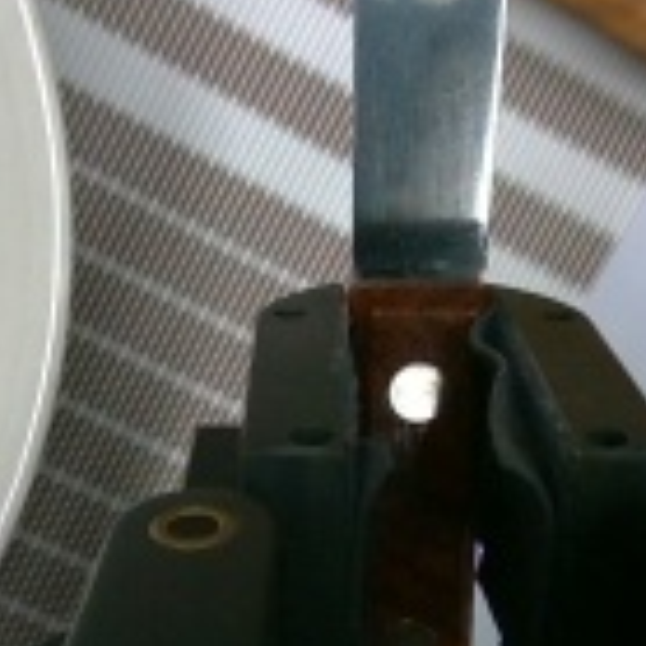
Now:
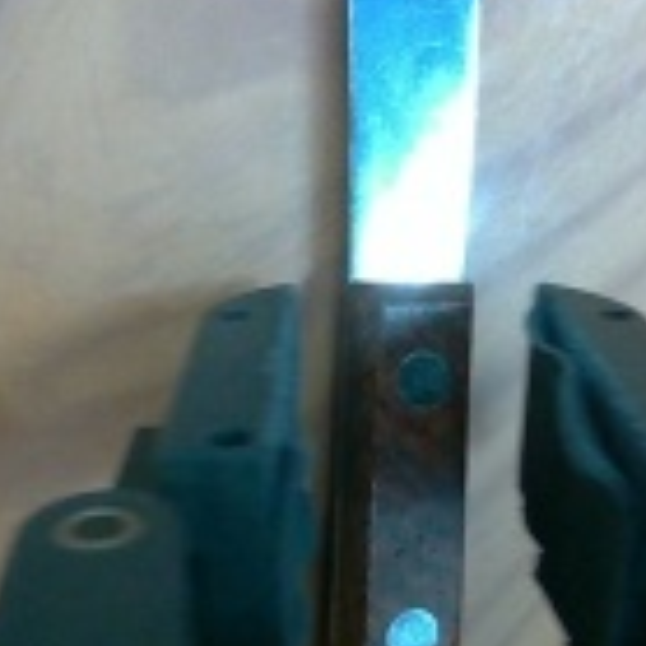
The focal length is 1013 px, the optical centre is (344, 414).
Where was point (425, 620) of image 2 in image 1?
moved
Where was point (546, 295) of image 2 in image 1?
on the gripper
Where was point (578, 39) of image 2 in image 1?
out of view
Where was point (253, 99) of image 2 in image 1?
out of view
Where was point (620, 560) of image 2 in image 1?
on the gripper
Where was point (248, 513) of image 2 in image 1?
on the gripper
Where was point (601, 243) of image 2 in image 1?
out of view
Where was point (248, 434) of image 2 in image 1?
on the gripper
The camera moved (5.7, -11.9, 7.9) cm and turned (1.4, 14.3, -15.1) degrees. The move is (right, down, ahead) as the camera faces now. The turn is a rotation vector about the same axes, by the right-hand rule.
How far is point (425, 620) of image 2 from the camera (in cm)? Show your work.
In image 1: it moved, so can't triangulate
Depth by eye ~ 9.9 cm
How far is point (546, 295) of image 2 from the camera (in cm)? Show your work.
In image 1: it moves with the camera, so can't triangulate
Depth by eye ~ 10.1 cm
